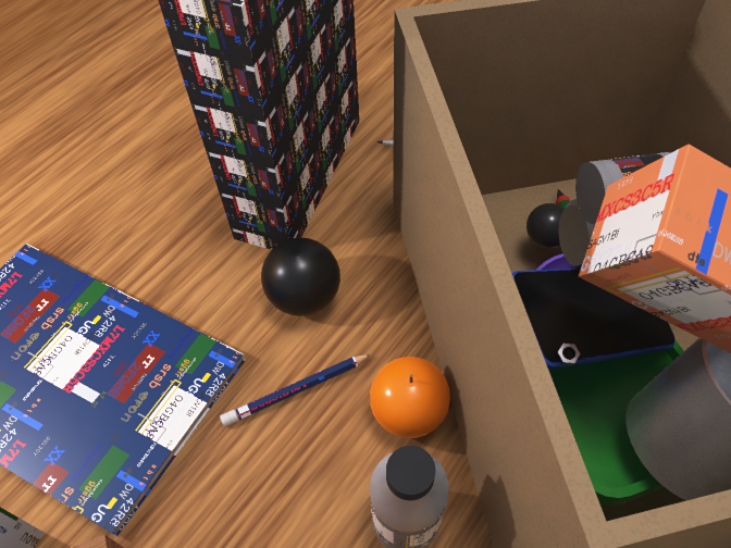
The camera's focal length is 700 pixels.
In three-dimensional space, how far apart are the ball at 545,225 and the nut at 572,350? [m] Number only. 0.163
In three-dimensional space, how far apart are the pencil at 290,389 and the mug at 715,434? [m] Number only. 0.316
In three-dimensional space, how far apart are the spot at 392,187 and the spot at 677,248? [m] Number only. 0.389
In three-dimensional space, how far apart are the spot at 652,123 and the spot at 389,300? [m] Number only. 0.300
